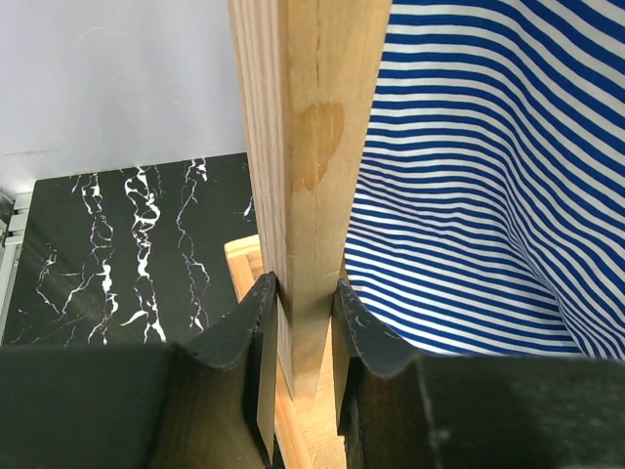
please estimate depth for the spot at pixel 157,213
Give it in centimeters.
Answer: Approximately 40.0 cm.
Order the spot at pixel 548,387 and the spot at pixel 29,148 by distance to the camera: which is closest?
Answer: I'd say the spot at pixel 548,387.
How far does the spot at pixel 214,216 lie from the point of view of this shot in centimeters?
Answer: I'd say 40.2 cm.
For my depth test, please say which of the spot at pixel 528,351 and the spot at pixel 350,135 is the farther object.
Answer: I'd go with the spot at pixel 528,351.
